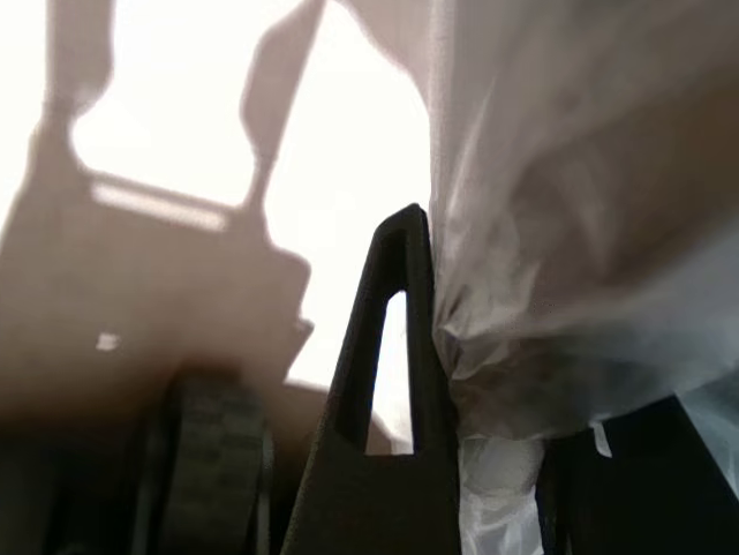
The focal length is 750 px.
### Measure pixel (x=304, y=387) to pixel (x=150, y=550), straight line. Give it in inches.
6.6

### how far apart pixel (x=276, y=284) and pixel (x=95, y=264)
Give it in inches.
4.3

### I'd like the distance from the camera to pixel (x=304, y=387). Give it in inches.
22.5

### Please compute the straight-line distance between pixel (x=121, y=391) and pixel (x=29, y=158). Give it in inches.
8.2

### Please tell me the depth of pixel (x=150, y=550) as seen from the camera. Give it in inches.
17.4

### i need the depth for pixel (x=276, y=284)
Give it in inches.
19.3

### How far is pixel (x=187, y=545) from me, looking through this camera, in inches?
17.5

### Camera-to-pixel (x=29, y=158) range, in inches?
16.0

